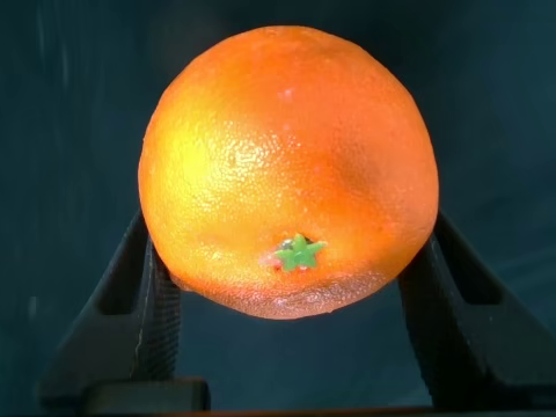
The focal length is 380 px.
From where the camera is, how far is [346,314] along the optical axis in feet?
0.70

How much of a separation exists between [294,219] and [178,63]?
87 mm

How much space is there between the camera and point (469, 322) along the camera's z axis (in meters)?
0.08

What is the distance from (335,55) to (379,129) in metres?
0.02

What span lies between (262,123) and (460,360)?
0.06 m

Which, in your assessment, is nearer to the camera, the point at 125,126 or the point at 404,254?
the point at 404,254

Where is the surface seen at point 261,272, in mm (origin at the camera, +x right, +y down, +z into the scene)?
(-4, 14, 80)

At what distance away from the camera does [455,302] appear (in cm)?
8.1

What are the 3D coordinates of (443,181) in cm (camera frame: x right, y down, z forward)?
(7.7, -1.3, 18.0)

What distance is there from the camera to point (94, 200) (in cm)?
15.1

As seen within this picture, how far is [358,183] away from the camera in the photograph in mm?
75

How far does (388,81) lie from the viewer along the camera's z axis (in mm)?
83

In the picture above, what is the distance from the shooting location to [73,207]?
15.0 cm

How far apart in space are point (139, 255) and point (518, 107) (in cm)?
16.7

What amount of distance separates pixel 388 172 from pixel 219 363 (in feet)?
0.58

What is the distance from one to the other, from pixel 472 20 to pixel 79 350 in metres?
0.17

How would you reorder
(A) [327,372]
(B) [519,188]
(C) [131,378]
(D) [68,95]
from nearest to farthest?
(C) [131,378] < (D) [68,95] < (B) [519,188] < (A) [327,372]

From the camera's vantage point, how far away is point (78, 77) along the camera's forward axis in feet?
0.41

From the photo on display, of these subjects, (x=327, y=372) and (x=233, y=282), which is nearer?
(x=233, y=282)

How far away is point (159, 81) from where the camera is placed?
0.433 feet

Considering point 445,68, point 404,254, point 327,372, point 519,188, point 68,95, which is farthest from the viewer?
point 327,372

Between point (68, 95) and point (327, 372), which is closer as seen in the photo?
point (68, 95)

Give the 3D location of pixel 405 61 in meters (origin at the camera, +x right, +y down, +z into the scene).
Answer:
(0.049, -0.056, 0.147)
